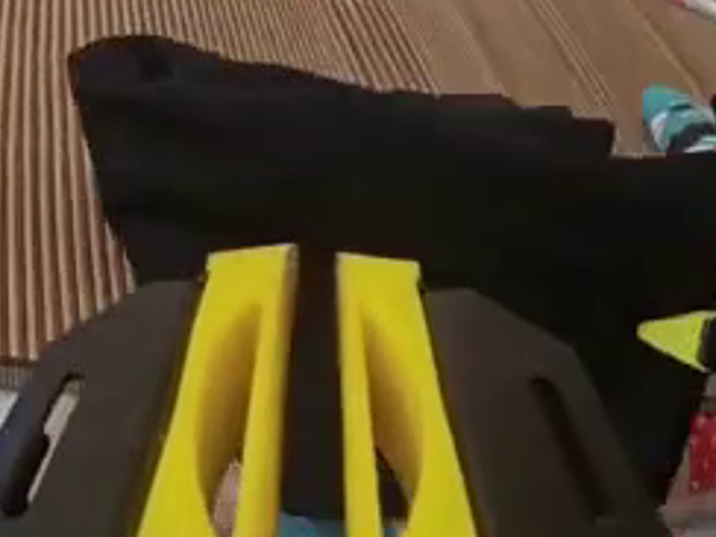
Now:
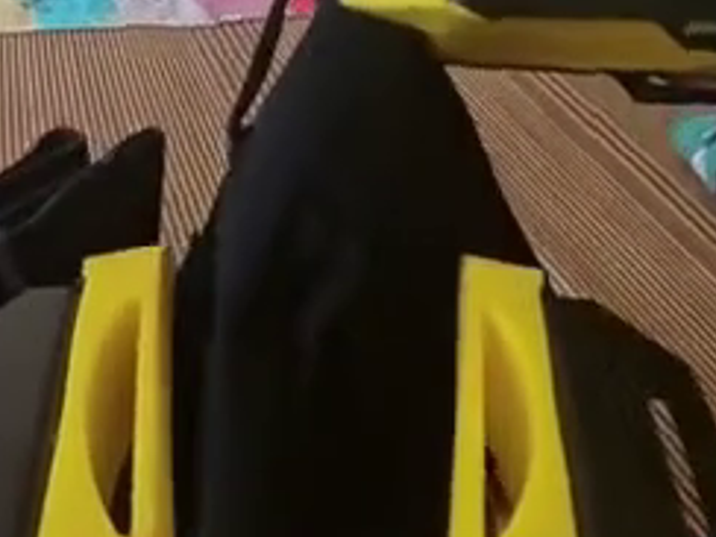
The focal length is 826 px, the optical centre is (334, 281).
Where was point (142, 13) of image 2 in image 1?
out of view
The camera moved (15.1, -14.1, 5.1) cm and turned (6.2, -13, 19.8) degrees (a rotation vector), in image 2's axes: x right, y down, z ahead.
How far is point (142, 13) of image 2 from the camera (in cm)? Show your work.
Match in image 1: out of view, so can't triangulate
Depth by eye ≈ 119.7 cm
